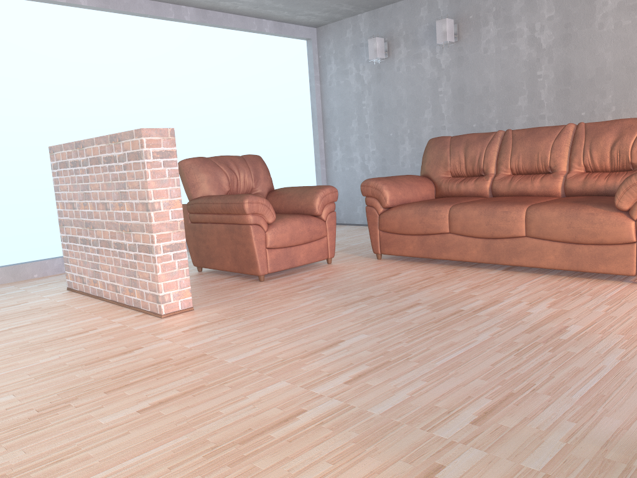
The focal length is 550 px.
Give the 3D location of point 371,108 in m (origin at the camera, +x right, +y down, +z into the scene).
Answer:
(0.62, -1.53, 6.46)

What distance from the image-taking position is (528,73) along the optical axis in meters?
5.10

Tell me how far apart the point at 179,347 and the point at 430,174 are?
9.61 ft

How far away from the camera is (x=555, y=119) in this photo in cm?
499

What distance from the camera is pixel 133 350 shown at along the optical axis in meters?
2.58

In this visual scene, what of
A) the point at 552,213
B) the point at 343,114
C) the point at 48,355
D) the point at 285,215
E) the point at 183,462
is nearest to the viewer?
the point at 183,462

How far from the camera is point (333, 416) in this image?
5.81 ft

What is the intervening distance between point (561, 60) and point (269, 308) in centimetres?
357

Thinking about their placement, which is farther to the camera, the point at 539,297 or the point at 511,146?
the point at 511,146

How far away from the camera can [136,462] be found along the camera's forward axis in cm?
157

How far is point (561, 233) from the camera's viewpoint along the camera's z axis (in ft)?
11.0

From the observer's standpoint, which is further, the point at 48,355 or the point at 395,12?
the point at 395,12

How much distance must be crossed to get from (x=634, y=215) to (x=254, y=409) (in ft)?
7.90

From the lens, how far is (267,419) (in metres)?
1.78

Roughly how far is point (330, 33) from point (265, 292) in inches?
169

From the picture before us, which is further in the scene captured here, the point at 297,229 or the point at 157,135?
the point at 297,229

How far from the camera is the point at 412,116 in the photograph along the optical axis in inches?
239

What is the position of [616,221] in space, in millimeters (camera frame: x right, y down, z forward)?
(1684, -97, 3114)

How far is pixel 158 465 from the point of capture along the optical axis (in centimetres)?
155

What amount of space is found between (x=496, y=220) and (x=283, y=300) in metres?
1.50

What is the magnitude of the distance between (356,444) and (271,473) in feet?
0.87

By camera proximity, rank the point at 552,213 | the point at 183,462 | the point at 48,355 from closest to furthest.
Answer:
the point at 183,462 → the point at 48,355 → the point at 552,213

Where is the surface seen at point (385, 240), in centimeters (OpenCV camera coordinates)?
(53, 1, 434)
